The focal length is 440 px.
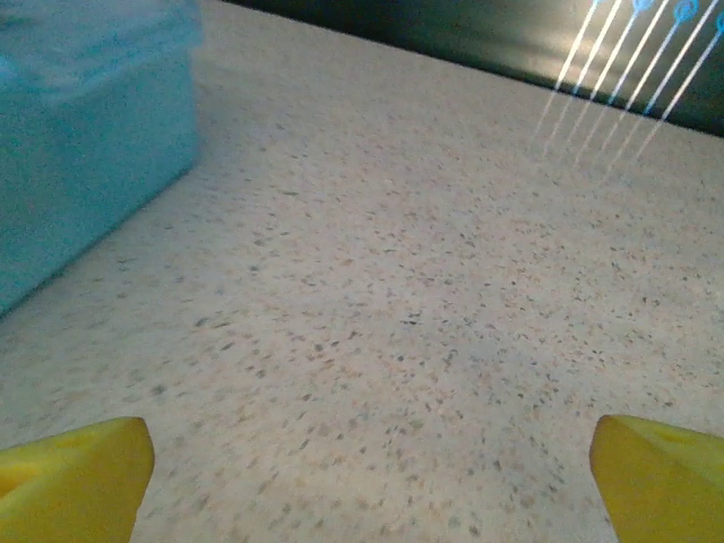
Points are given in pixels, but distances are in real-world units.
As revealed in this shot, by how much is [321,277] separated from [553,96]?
0.342 m

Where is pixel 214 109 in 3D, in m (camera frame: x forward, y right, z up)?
(0.295, -0.100, 0.112)

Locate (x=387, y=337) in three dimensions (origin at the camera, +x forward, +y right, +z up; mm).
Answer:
(185, 10, -26)

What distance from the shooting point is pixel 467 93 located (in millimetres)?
391

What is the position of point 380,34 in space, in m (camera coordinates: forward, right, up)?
(0.463, 0.018, 0.254)

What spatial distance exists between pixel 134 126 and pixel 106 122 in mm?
17

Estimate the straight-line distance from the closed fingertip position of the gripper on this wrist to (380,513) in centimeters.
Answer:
5.8

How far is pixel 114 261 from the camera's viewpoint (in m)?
0.189

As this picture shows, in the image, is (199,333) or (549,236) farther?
(549,236)

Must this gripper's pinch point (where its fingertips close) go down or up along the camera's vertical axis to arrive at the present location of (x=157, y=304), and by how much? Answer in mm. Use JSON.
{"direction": "up", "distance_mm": 23}

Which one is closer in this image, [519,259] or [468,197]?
[519,259]

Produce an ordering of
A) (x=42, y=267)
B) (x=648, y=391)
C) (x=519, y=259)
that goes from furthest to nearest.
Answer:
(x=519, y=259), (x=648, y=391), (x=42, y=267)

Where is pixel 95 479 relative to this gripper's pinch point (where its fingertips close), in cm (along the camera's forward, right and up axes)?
(-1.7, -4.8, -0.1)

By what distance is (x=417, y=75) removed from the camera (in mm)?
400

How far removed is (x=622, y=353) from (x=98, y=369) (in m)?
0.216

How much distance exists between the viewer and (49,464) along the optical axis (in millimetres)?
70

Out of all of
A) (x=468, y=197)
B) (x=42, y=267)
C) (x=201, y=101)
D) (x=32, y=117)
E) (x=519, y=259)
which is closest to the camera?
(x=32, y=117)

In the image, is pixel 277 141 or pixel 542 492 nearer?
pixel 542 492

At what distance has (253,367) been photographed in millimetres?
165

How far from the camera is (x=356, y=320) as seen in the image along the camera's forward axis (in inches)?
7.42

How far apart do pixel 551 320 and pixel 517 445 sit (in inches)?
2.77

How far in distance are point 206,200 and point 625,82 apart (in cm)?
42.2

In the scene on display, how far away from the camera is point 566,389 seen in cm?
18.1

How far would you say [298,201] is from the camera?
240 millimetres

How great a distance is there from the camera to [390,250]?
224mm

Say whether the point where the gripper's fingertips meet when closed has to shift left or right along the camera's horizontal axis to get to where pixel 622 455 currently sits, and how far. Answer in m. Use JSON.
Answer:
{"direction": "right", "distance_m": 0.048}

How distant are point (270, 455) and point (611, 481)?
0.323 ft
